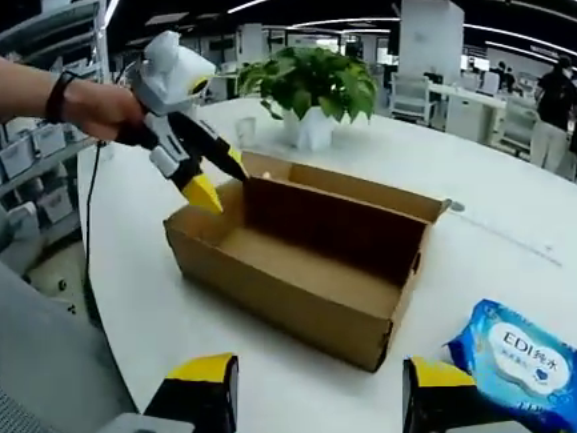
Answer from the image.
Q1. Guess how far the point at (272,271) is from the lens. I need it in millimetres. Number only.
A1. 368

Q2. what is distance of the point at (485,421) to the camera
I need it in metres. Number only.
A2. 0.047

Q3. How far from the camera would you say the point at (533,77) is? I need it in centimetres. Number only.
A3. 355.3

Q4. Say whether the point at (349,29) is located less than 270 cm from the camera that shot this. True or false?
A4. False

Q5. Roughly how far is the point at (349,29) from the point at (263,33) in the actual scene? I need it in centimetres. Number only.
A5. 188.4

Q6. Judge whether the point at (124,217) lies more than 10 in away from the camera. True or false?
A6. True

